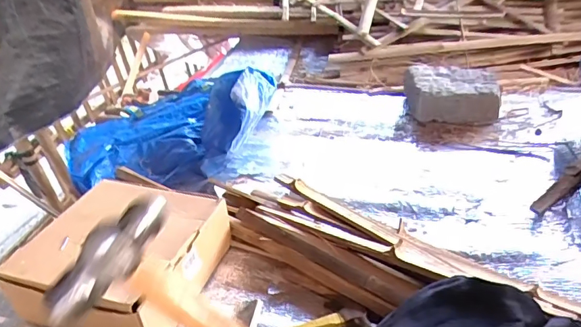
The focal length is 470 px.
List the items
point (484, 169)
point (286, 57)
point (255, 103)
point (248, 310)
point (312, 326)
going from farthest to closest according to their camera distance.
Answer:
point (286, 57), point (255, 103), point (484, 169), point (312, 326), point (248, 310)

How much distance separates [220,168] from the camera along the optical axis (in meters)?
1.010

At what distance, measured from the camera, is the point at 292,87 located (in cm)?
135.7

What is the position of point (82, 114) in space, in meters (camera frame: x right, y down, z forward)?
(-0.787, -0.186, 1.769)

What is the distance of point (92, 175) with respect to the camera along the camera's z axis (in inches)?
38.46

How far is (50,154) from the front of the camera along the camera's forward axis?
1.583m

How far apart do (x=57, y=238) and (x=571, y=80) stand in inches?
50.16

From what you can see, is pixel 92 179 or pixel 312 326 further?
pixel 92 179

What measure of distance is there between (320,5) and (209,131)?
27.52 inches

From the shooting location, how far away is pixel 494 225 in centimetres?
80.4

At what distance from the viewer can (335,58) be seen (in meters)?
1.380

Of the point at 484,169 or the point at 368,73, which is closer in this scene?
the point at 484,169

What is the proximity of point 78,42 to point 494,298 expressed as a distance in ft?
4.382

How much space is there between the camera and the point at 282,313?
71.2cm

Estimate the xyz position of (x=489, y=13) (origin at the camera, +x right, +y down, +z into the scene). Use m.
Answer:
(0.552, -0.415, 1.296)

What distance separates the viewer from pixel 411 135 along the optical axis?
43.30 inches

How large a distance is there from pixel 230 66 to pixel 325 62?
37.0cm

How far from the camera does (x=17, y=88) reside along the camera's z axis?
4.185ft

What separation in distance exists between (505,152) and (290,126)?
0.499 meters

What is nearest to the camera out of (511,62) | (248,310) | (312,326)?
(248,310)

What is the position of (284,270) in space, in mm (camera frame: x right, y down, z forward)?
(-9, 176, 769)

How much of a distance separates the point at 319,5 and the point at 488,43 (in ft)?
1.698

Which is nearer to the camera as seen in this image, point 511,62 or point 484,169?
point 484,169
